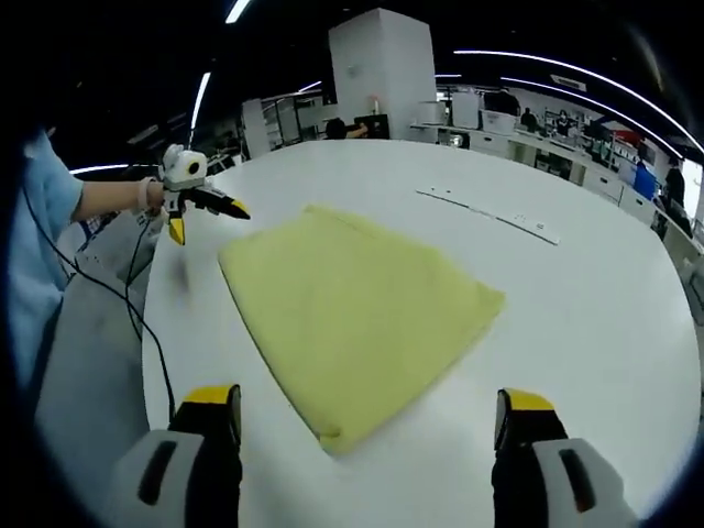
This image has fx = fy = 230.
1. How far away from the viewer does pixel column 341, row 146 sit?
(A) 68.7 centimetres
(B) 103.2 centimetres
B
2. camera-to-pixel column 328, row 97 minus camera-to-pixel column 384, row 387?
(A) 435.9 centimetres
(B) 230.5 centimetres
B
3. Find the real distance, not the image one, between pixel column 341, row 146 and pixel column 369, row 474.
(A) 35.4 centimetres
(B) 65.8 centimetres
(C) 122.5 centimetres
C
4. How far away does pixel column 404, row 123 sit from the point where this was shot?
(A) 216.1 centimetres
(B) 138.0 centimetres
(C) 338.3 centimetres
A
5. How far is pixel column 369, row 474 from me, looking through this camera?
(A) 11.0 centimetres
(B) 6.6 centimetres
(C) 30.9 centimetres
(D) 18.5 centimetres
A
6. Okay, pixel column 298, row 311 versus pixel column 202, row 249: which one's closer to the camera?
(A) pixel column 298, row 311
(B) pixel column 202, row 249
A
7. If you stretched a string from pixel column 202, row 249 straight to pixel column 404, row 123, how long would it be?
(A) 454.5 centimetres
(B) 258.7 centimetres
B
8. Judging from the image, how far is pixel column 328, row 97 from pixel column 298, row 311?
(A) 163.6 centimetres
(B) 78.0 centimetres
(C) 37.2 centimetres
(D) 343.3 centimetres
D
